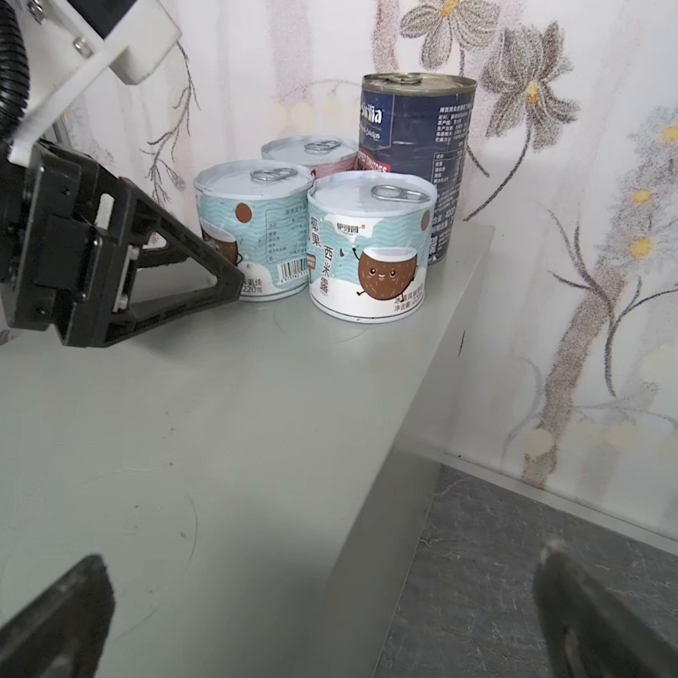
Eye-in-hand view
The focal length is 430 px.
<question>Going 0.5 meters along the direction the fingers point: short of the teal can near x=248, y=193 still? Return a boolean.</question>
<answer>false</answer>
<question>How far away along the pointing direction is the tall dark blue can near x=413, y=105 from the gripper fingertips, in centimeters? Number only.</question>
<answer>21.8</answer>
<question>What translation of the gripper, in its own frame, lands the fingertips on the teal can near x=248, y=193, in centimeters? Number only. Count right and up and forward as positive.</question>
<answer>[-3.9, +4.5, +19.3]</answer>
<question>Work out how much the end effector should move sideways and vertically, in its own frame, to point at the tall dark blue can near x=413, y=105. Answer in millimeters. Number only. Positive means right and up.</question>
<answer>[+56, +86]</answer>
